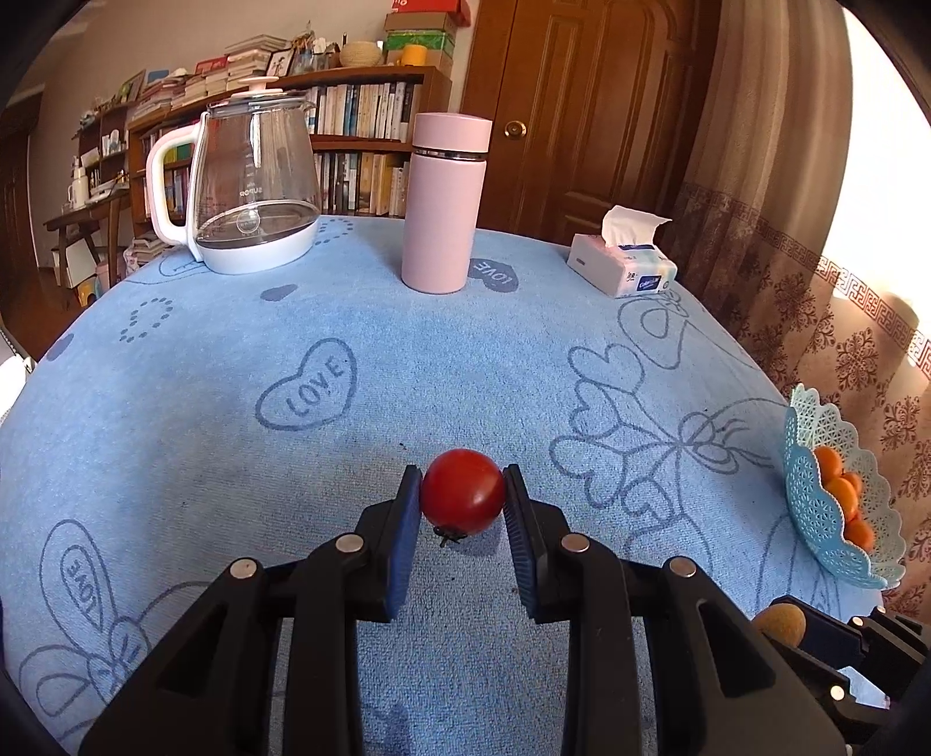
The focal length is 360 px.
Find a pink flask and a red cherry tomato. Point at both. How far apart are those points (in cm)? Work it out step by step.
Pink flask: at (451, 143), depth ≈ 22.7 cm
Red cherry tomato: at (464, 484), depth ≈ 10.7 cm
Offset in the image plane ≈ 21.3 cm
Depth offset = 22.7 − 10.7 = 12.0 cm
Distance = √(offset in the image plane² + depth offset²) = √(21.3² + 12.0²) = 24.4 cm
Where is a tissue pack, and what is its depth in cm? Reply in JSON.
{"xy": [628, 268], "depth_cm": 35.5}
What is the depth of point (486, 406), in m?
0.218
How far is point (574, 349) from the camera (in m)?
0.277
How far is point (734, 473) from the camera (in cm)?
20.1
